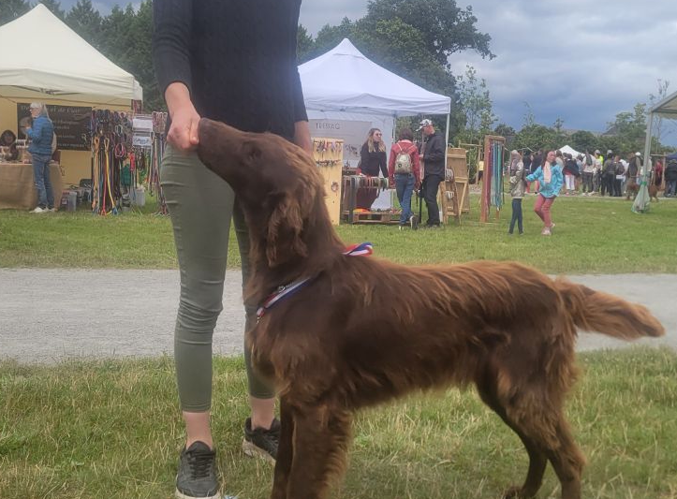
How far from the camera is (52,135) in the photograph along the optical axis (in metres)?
14.9

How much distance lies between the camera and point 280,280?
277cm

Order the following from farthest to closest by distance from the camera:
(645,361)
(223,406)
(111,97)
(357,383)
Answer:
1. (111,97)
2. (645,361)
3. (223,406)
4. (357,383)

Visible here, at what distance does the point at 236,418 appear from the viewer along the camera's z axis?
4.13m

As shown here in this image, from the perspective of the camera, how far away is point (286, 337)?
8.81 feet

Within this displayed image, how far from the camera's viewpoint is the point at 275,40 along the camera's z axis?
3.36 m

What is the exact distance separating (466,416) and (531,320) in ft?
4.93

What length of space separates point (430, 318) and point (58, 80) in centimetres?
1478

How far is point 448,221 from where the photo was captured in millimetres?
16774

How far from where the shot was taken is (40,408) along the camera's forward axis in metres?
4.22

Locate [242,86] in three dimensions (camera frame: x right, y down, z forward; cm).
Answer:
(-39, -67, 328)

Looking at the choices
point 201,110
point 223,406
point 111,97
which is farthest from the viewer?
point 111,97

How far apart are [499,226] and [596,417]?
39.9ft

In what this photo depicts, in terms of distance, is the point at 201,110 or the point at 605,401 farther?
the point at 605,401

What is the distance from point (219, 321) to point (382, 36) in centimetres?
5879

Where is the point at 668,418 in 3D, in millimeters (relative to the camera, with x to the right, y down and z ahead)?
(1814, 927, 4133)

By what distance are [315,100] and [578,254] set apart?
288 inches

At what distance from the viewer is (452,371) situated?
113 inches

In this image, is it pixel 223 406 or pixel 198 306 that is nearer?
pixel 198 306

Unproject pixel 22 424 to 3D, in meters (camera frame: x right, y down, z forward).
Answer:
(-1.58, 0.88, 3.98)

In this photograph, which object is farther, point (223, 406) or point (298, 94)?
point (223, 406)

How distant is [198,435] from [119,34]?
7850 centimetres

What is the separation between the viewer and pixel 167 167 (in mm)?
3253
